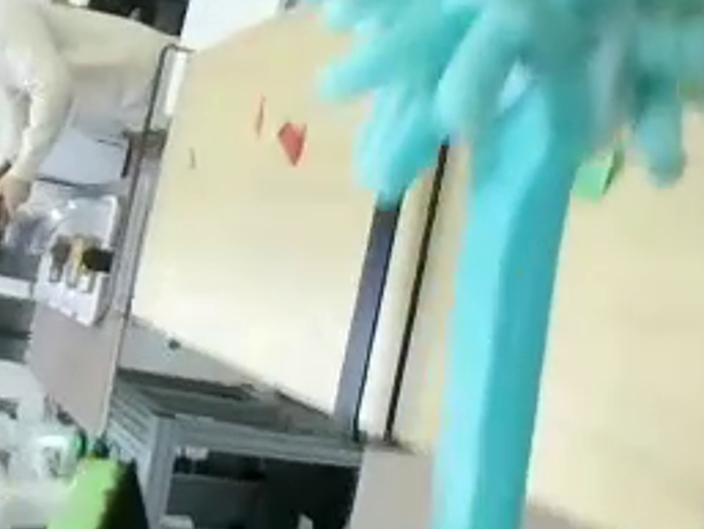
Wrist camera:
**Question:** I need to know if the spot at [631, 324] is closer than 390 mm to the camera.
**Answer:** Yes

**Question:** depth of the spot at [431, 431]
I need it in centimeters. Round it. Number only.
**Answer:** 33

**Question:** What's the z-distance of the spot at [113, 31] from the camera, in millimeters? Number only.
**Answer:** 2418

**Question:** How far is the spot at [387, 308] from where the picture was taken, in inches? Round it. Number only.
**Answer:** 14

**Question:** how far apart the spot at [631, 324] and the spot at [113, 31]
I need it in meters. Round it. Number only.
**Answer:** 2.34

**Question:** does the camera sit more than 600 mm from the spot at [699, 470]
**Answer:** No

